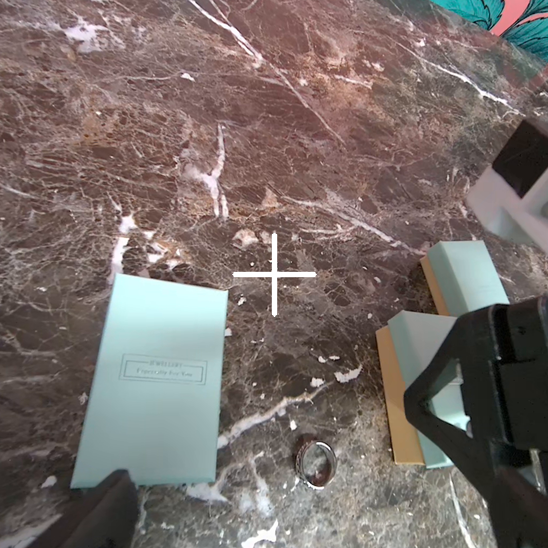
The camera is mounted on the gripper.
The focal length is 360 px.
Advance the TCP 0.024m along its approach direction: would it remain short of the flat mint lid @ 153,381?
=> yes
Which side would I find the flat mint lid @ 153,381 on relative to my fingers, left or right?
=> left
